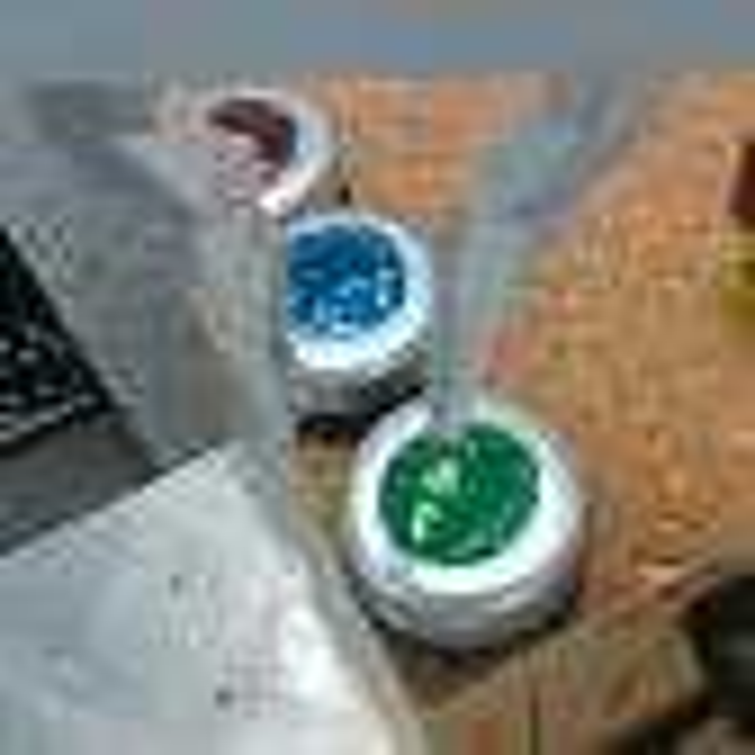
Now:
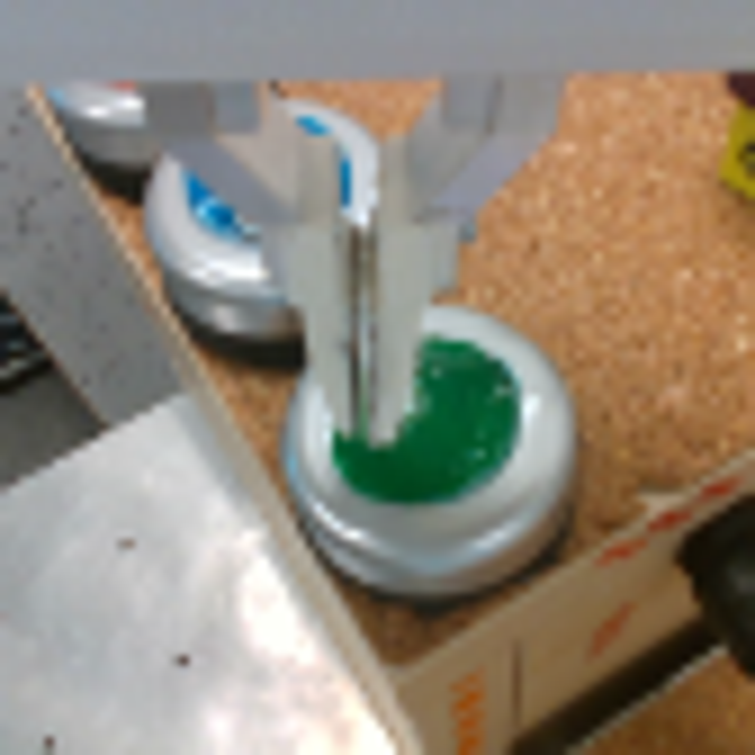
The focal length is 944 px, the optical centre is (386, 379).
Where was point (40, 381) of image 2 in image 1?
[100, 419]
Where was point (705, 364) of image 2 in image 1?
[706, 453]
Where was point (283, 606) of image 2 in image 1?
[322, 651]
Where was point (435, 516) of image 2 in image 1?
[463, 577]
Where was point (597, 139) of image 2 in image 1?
[624, 247]
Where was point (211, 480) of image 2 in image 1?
[259, 527]
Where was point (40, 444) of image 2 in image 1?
[94, 482]
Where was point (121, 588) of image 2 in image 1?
[170, 626]
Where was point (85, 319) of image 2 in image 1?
[145, 364]
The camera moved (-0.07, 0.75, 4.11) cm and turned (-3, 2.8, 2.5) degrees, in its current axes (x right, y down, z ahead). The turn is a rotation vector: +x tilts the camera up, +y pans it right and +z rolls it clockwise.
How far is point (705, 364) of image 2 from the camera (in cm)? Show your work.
Same point in image 1: (706, 453)
Lens distortion: small
Corrected for the turn = (706, 453) rotated by (3, -2.8, -2.5) degrees = (656, 390)
Shift in x = 656 - 705 = -49 px
Pixels from centre = 656 - 386 = 270 px
Depth = (focal length × move right - pixels from centre × move ahead) / shift = (944 × (-0.07) - 270 × 4.11) / (-49) = (-66.08 - 1109.7) / (-49) = -1175.78 / (-49) = 24.0 cm
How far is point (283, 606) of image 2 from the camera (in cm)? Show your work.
Same point in image 1: (322, 651)
Lens distortion: small
Corrected for the turn = (322, 651) rotated by (3, -2.8, -2.5) degrees = (287, 603)
Shift in x = 287 - 283 = 4 px, too small to triangulate
Depth by eye ≈ 67.9 cm
